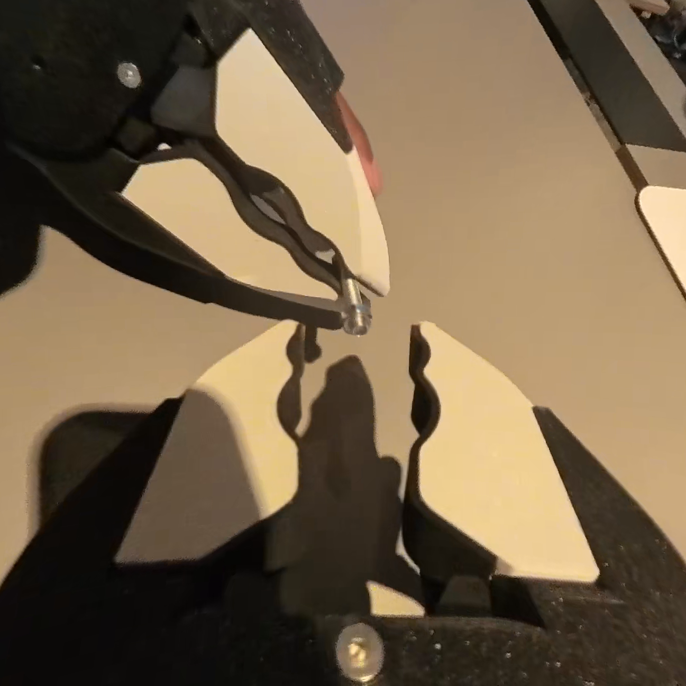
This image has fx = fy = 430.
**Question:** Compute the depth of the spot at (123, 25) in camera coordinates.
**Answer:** Around 113 millimetres.

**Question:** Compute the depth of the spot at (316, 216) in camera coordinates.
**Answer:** Around 142 millimetres.

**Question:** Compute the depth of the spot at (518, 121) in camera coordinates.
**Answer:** Around 321 millimetres.

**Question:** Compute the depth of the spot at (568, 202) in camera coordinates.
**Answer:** Around 295 millimetres.

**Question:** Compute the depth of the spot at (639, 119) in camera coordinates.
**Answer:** Around 382 millimetres.

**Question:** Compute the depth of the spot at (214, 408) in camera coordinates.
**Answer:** Around 89 millimetres.

